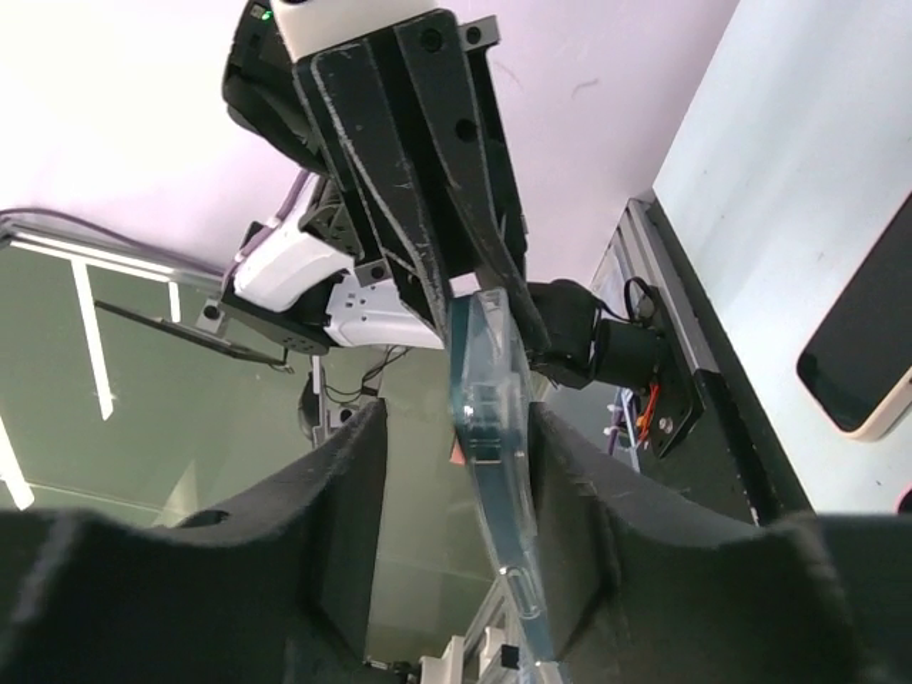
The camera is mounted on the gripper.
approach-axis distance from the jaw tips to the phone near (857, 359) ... 97 mm.
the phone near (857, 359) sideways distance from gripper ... Right by 211 mm.
